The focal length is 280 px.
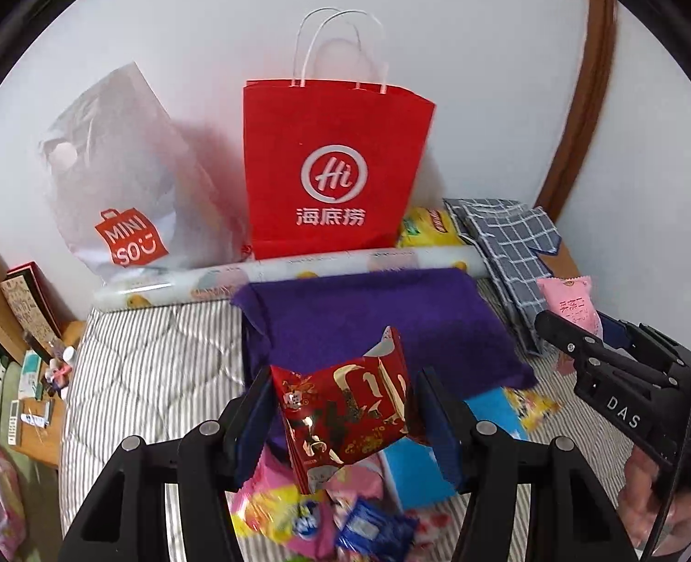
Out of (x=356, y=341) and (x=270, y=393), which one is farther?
(x=356, y=341)

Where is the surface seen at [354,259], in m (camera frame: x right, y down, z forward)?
(0.012, -0.029, 0.393)

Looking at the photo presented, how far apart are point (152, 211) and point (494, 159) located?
61.9 centimetres

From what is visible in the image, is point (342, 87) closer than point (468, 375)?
Yes

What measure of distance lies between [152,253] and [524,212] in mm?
684

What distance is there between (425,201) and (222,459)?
0.57 metres

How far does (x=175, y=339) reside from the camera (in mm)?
317

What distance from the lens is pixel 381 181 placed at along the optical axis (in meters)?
0.37

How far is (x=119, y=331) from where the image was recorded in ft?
1.00

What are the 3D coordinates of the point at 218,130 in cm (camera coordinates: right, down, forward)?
(-19.2, -23.3, 35.7)

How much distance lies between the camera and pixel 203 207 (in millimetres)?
334

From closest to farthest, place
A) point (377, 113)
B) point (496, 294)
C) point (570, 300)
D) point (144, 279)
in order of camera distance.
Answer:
point (570, 300) < point (377, 113) < point (144, 279) < point (496, 294)

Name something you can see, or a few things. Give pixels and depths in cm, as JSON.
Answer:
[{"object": "glossy red packet", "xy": [348, 418], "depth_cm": 8.7}, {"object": "purple cloth", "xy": [375, 322], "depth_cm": 37.4}, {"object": "red paper bag", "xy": [334, 165], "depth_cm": 33.9}]

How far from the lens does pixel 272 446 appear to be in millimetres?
215

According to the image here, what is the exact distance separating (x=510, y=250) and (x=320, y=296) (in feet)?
1.18

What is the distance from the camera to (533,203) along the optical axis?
24.23 inches

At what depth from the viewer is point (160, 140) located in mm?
239

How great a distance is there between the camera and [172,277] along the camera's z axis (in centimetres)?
33.2
